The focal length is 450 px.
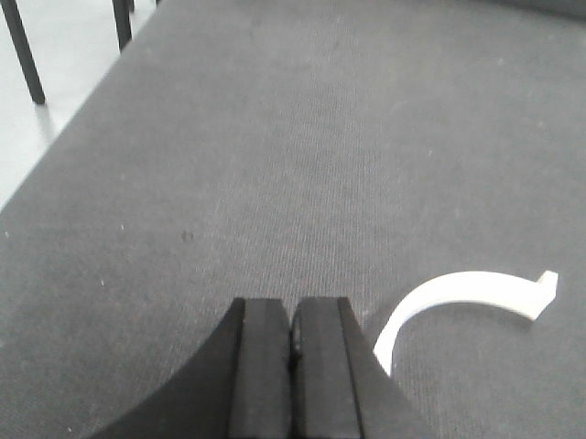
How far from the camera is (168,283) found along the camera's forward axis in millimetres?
295

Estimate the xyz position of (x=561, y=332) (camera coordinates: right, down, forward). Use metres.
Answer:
(0.189, 0.088, 0.306)

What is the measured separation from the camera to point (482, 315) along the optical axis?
0.307 metres

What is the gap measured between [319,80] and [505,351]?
31.3 centimetres

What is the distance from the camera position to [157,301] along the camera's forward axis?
0.939 feet

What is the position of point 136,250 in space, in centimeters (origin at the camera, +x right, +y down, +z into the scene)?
(-9.9, 3.3, 31.1)

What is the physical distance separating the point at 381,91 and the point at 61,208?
0.329 m

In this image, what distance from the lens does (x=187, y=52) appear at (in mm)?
491

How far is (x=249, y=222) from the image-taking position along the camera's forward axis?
33.8 centimetres

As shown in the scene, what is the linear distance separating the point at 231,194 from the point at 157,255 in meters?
0.077

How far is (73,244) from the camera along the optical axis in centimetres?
30.9

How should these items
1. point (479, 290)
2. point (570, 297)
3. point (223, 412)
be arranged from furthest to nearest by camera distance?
point (570, 297) → point (479, 290) → point (223, 412)

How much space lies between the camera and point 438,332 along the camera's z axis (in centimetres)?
29.4

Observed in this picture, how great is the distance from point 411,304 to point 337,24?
414 mm

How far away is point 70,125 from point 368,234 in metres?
0.271

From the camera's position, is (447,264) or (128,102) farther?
(128,102)

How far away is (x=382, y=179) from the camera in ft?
1.270

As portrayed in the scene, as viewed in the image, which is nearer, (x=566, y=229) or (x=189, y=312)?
(x=189, y=312)

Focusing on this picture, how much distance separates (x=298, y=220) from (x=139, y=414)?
10.71 inches

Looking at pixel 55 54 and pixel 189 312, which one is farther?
pixel 55 54

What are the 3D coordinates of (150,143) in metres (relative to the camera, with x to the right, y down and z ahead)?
(-0.112, -0.051, 0.386)

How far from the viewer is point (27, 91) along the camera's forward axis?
1.749 metres

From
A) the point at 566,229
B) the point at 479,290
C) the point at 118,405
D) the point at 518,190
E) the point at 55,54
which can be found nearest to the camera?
the point at 118,405
